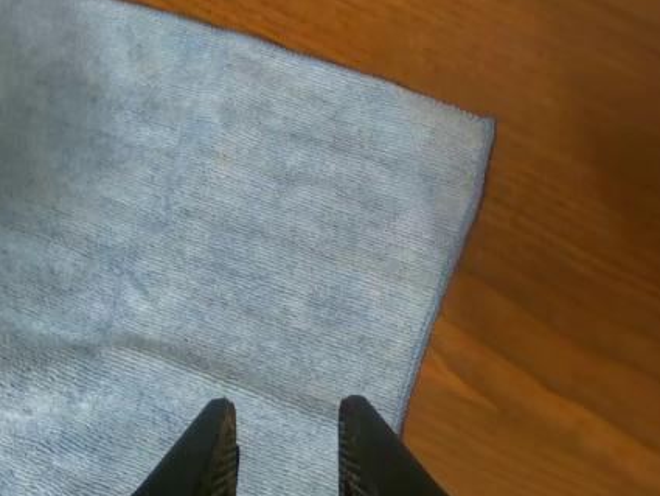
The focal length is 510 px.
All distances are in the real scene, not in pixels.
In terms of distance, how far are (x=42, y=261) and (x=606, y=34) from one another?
30.4cm

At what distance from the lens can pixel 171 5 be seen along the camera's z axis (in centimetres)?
25.5

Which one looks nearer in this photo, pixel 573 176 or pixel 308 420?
pixel 308 420

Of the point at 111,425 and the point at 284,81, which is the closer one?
the point at 111,425

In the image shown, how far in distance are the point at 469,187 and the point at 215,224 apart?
125 millimetres

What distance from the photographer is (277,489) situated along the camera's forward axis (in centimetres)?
22.8

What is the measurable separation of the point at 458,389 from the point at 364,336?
0.050 metres

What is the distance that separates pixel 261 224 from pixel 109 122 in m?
0.094

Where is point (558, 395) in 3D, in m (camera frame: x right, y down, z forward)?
(0.105, 0.068, 0.243)

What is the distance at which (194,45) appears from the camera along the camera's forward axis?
253 millimetres

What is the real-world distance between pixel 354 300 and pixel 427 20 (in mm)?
147

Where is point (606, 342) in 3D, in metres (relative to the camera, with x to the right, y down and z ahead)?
(0.128, 0.044, 0.247)

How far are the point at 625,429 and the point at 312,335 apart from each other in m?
0.149

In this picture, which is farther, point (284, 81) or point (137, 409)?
point (284, 81)

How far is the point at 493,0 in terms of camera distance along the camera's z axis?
266 millimetres

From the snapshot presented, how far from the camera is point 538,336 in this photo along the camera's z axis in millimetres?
246

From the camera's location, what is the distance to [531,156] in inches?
10.11

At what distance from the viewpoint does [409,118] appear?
0.837 ft

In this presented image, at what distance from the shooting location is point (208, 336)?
0.235 metres

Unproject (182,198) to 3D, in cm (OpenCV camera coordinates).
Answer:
(-7.3, -2.4, 24.2)

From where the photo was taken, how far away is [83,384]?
228 mm
